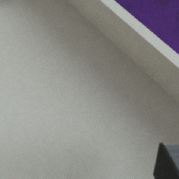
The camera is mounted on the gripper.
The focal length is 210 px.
Guess how far the tray near 63,93 is from the lens.
5.2 inches
Which has the larger distance to the camera, the surface at 39,120 or the surface at 130,15?
the surface at 39,120
Not the pixel distance, the real one: how far is the tray near 63,93 from the surface at 112,65?
1.4 inches
What's the straight distance from the surface at 153,168 over to the surface at 26,134?
3.0 inches
Tell me the distance between the surface at 130,15 and the surface at 39,120.
3.1 inches
What's the spatial distance between the surface at 52,55 and the surface at 156,65?
2.6 inches
Is distance camera to the surface at 26,134 smaller than 3.8 inches? Return a boolean.
false
